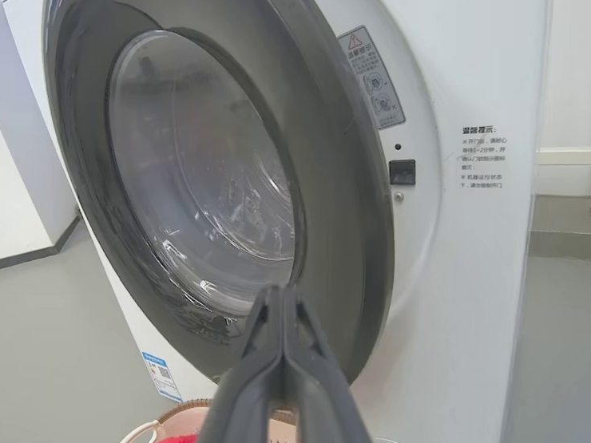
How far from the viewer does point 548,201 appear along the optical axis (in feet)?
3.304

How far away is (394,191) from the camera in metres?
0.344

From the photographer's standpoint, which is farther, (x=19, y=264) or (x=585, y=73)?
(x=19, y=264)

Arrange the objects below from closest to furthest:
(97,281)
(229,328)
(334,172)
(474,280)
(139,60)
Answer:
(334,172), (474,280), (139,60), (229,328), (97,281)

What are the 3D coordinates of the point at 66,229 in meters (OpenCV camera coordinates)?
(-1.003, 0.035, 1.645)

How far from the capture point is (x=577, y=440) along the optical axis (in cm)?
53.3

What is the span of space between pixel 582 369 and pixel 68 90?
84.7 centimetres

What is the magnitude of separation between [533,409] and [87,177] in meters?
0.710

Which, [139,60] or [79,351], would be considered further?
[79,351]

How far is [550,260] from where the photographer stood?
3.049 ft

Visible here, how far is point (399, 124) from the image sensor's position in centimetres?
31.4

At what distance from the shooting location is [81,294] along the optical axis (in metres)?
1.178

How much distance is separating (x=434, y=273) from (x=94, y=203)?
41.7 centimetres

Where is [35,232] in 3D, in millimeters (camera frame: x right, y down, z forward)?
(-1034, 44, 1479)

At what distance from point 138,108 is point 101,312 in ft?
2.667

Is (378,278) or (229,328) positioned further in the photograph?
(229,328)

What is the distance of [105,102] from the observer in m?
0.429

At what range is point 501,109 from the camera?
0.265m

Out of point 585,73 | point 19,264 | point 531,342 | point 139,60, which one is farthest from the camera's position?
point 19,264

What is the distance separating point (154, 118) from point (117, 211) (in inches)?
5.47

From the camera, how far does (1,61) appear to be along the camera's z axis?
4.159ft

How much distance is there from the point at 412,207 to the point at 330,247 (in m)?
0.102

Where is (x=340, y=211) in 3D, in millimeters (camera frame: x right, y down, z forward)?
(29, -6, 255)
